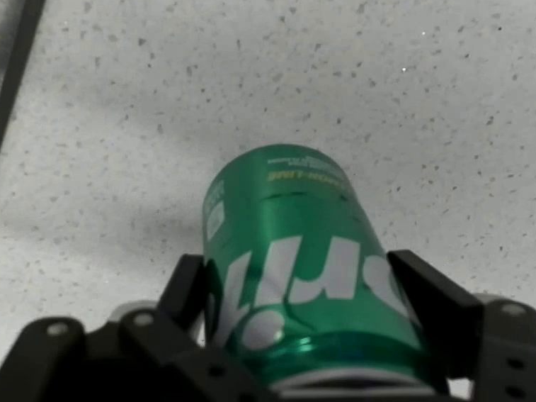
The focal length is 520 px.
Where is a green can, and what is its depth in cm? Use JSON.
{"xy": [311, 319], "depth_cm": 11.9}
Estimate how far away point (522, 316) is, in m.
0.114
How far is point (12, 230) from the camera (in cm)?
25.3
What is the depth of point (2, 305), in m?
0.284
